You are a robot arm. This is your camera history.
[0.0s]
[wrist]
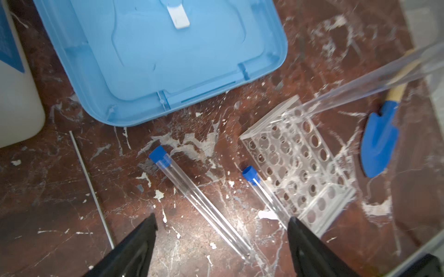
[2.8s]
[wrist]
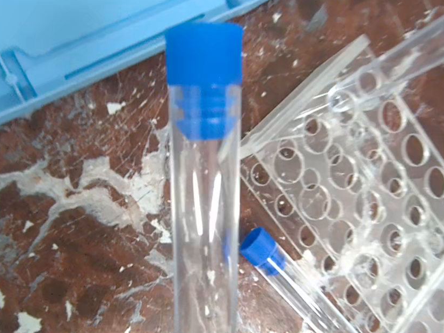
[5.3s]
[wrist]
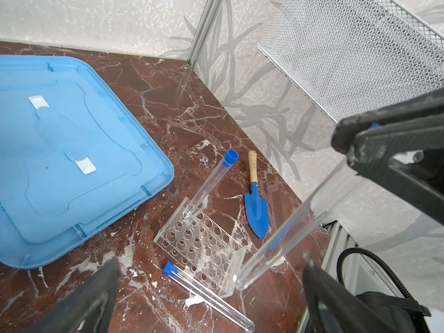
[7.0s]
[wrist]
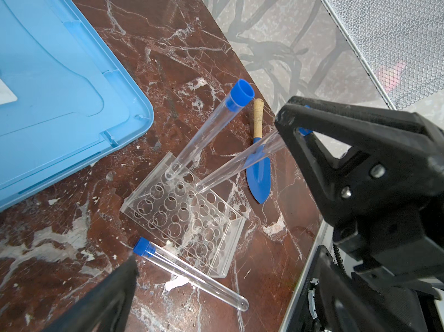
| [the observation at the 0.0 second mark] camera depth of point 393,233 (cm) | 25 |
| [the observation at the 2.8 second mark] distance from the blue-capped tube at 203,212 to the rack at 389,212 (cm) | 16 |
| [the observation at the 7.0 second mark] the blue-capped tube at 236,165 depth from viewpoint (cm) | 19 |
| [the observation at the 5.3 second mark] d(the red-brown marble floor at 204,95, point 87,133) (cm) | 38 |
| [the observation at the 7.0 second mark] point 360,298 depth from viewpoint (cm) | 7 |
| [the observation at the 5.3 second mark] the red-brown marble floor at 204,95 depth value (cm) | 61 |
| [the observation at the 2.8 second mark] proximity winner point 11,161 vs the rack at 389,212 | point 11,161 |
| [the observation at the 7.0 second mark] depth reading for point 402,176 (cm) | 9 |
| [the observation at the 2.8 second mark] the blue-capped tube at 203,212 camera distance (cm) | 8 |
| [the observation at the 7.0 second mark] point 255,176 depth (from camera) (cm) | 35 |
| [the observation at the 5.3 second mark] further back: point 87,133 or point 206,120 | point 206,120 |
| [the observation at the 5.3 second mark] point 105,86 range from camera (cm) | 38 |
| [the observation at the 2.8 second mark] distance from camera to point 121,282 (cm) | 16 |
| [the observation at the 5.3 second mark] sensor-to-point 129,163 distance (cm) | 32 |
